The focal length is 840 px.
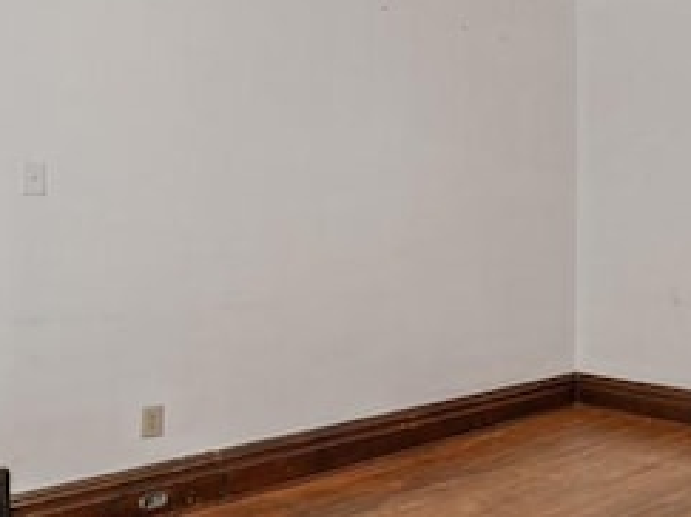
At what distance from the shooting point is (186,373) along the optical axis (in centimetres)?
388

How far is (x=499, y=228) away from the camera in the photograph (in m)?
5.03

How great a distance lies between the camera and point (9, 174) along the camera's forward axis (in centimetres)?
347

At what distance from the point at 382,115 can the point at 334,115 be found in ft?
1.02

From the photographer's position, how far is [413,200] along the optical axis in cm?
463

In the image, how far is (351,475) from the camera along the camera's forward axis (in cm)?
417

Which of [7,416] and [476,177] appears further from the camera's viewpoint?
[476,177]

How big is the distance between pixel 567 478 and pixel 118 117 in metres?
2.54

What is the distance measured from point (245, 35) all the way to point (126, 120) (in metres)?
0.69

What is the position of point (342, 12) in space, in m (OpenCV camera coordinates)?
(0.01, -1.24, 4.32)

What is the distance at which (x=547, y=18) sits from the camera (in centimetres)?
523

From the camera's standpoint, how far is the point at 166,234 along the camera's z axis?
12.5 ft

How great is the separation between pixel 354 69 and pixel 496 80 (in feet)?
3.48

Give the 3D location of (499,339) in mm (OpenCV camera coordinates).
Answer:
(948, 491, 5039)

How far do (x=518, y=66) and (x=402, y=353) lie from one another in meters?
1.93

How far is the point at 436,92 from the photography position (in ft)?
15.5

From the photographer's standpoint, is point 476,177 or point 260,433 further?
point 476,177

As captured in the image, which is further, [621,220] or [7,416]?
[621,220]

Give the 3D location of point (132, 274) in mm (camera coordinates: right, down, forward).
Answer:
(-824, 58, 3740)

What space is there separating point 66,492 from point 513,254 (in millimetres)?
2727

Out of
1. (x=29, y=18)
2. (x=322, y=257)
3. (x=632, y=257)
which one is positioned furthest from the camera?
(x=632, y=257)

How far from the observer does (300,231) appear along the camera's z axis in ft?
13.8

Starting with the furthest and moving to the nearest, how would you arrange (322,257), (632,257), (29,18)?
1. (632,257)
2. (322,257)
3. (29,18)
